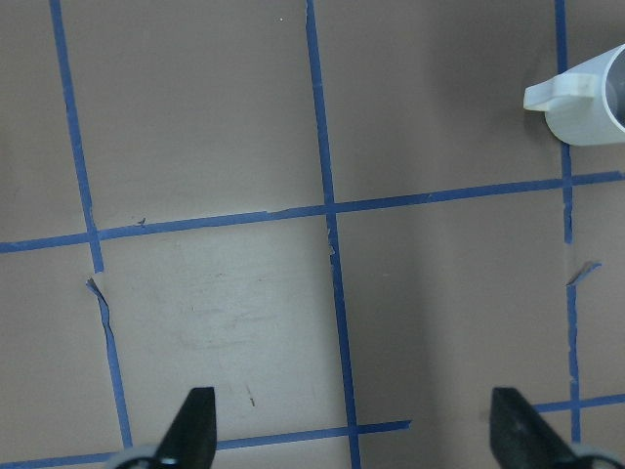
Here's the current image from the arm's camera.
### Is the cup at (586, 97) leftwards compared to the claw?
No.

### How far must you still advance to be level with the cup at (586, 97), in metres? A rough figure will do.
0.21 metres along the approach axis.

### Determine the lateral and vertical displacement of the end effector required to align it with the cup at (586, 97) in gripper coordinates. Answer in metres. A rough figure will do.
Shift 0.20 metres right and 0.15 metres up.

